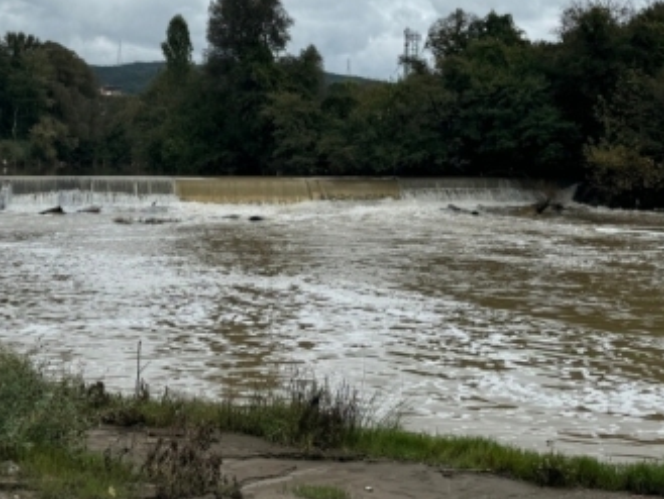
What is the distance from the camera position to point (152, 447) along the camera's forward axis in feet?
25.3

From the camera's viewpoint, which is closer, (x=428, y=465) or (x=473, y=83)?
(x=428, y=465)

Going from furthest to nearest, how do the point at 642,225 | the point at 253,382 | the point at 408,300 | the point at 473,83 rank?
the point at 473,83 → the point at 642,225 → the point at 408,300 → the point at 253,382

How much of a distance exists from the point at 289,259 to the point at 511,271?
506 centimetres

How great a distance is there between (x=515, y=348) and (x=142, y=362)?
15.9 ft

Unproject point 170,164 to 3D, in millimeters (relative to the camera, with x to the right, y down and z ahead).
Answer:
(-9510, -4994, 62667)

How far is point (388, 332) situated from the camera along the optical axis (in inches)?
596

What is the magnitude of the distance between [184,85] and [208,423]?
185 feet

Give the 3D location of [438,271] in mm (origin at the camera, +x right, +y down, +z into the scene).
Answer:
(2208, 457, 22425)

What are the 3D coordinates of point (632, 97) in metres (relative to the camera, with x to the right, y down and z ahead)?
(12.30, -6.21, 44.69)

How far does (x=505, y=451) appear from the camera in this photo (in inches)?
318

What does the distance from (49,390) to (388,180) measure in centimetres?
3403

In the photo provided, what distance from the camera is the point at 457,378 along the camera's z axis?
12.1 metres

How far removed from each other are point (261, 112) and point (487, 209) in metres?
17.1

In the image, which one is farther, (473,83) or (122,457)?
(473,83)

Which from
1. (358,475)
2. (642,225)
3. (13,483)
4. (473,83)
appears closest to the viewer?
(13,483)

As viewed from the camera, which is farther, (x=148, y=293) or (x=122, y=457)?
(x=148, y=293)

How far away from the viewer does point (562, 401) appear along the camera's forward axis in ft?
36.4

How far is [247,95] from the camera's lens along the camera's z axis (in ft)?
182

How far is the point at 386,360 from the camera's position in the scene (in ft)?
43.1

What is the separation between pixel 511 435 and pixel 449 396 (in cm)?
160

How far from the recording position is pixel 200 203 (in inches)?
1485

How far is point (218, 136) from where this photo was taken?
2309 inches
